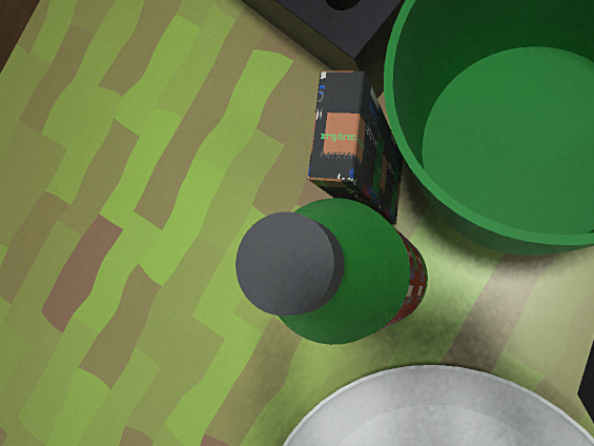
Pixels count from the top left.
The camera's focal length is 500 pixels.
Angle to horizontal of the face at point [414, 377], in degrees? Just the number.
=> 40
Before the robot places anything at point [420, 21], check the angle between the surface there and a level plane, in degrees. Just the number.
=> 90
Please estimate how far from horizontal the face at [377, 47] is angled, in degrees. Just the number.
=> 90
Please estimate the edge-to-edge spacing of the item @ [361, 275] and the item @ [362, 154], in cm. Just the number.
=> 0.6
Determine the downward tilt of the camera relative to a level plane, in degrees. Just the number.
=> 70
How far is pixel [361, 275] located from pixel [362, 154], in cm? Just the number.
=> 6.0
